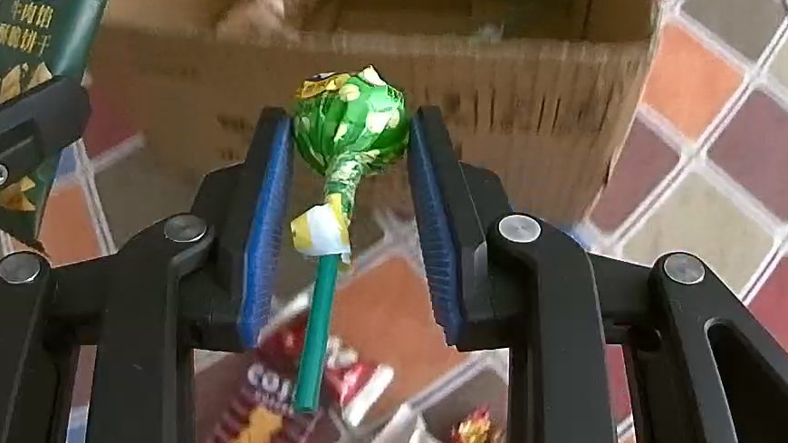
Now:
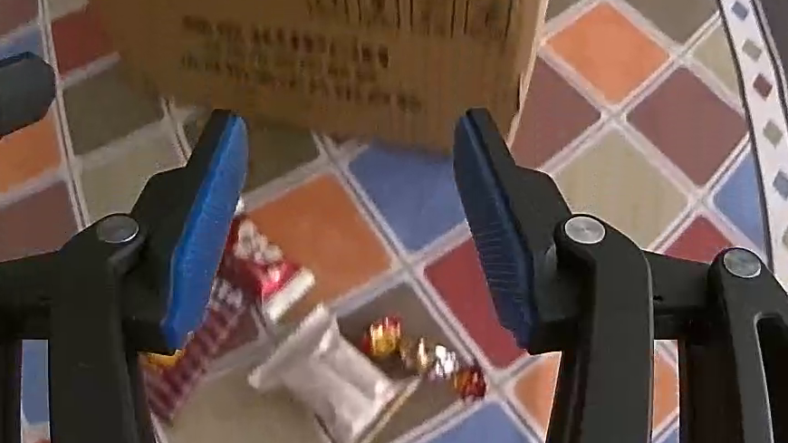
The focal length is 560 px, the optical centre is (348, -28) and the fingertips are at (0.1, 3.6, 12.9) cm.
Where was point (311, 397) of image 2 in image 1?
out of view
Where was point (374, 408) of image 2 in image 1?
out of view
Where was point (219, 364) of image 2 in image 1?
out of view
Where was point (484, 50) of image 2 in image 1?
[575, 143]
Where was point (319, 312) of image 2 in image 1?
[402, 412]
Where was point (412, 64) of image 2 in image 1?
[491, 158]
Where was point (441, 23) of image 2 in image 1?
[527, 120]
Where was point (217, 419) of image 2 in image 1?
out of view
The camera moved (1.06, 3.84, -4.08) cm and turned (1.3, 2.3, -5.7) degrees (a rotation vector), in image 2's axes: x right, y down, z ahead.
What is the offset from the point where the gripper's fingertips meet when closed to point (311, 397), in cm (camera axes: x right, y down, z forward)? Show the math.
Match in image 1: out of view, so can't triangulate
Estimated depth ≈ 18.2 cm
Right of the camera ≈ -1.5 cm
Down from the camera ≈ 17.6 cm
Offset = (right, down, depth) − fingertips = (-1.5, 17.6, 18.2) − (0.1, 3.6, 12.9) = (-1.6, 14.0, 5.3) cm
Between the fingers? no
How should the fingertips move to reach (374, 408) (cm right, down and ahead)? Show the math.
Match in image 1: out of view, so can't triangulate
Estimated depth ≈ 17.4 cm
Right of the camera ≈ 1.0 cm
Down from the camera ≈ 17.5 cm
Offset = (right, down, depth) − fingertips = (1.0, 17.5, 17.4) − (0.1, 3.6, 12.9) = (0.9, 13.9, 4.5) cm
Between the fingers? no
